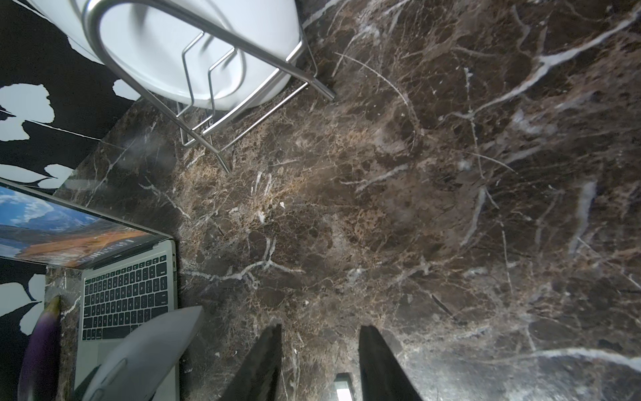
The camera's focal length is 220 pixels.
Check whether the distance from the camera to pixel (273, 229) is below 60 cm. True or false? true
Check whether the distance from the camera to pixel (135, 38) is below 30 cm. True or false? true
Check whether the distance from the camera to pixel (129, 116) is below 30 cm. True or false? false
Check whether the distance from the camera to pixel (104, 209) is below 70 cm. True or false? true
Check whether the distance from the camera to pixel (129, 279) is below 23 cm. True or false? false
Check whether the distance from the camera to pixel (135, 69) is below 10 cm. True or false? false
